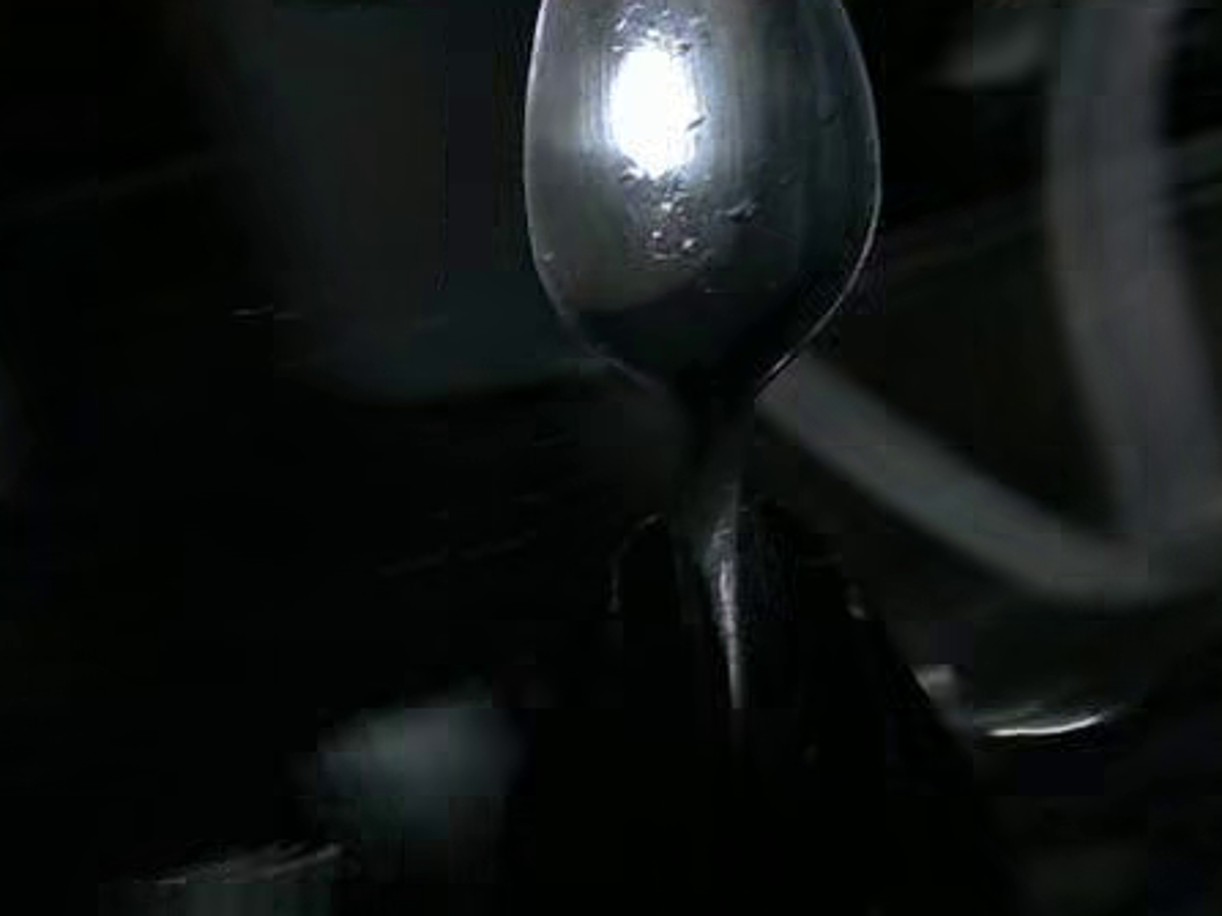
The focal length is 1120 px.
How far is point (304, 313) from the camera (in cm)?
36.4
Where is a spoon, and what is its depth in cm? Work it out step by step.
Pixel: (698, 99)
Edges: (548, 288), (848, 288)
Span in pixels = 848 − 548 = 300 px
True span ≈ 3.5 cm
Distance = focal length × true span / span in pixels = 1120 × 3.5 / 300 = 13.1 cm
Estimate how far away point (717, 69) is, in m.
0.124
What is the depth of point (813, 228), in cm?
12.5
